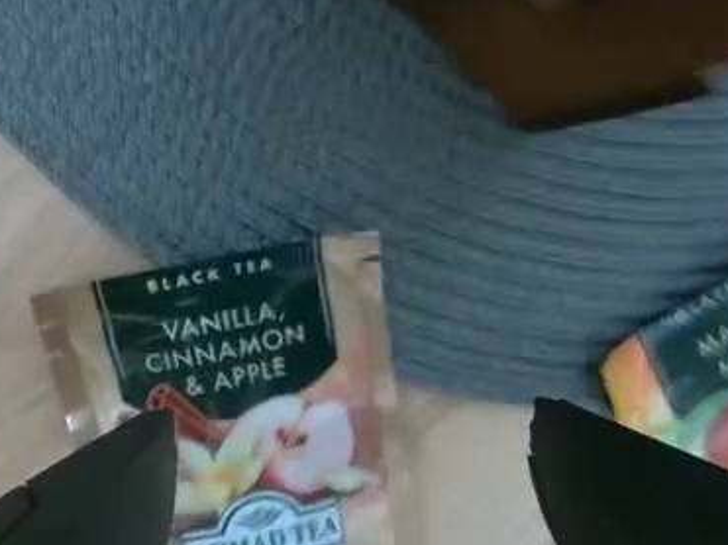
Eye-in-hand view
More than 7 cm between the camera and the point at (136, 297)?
yes
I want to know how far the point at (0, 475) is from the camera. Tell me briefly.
About 11.8 cm from the camera.
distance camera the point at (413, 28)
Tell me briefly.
Close to 13.3 cm.
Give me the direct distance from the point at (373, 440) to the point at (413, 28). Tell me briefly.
I get 8.7 cm.
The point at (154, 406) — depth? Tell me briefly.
It's about 12.3 cm away.
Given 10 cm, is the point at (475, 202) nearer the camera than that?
no
